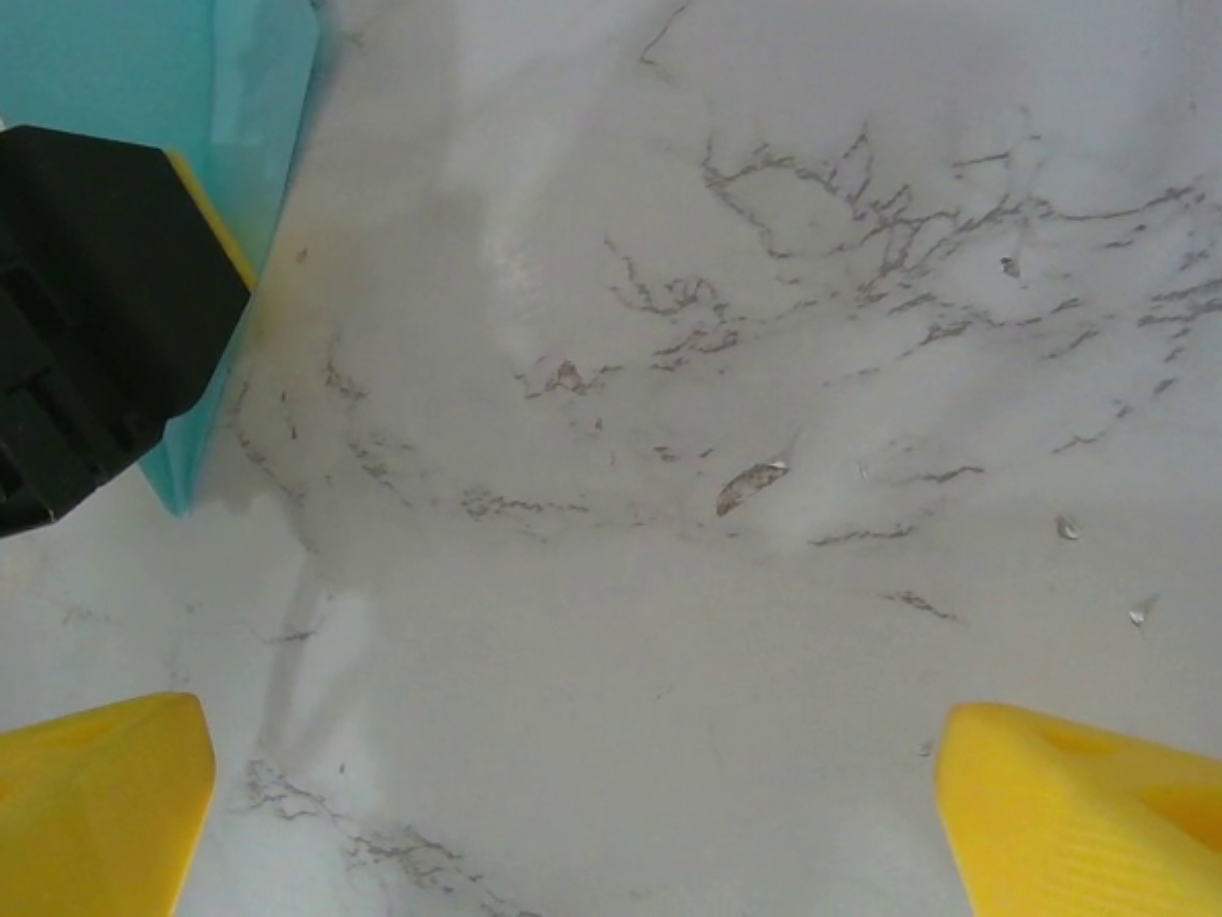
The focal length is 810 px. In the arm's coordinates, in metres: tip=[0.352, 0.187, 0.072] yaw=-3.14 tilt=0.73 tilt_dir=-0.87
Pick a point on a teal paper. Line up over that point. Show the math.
Teal paper: pixel (151, 36)
Where the gripper would land: (742, 664)
Offset right in the picture ~ -0.158 m
Offset up in the picture ~ 0.157 m
Picture right, in the arm's axes = (cos(yaw), sin(yaw)) = (cos(-3.14), sin(-3.14)) = (-1.000, -0.002)
Picture up, in the arm's axes = (-sin(yaw), cos(yaw)) = (0.002, -1.000)
Move = offset right * picture right + offset up * picture up = -0.158 * (-1.000, -0.002) + 0.157 * (0.002, -1.000) = (0.158, -0.157) m
Target = tip + move = (0.352, 0.187) + (0.158, -0.157) = (0.510, 0.030) m
Length of the move = sqrt(0.158**2 + (-0.157)**2) = 0.223 m
Lined up already (within 0.02 m)? 0.223 >= 0.02, so no
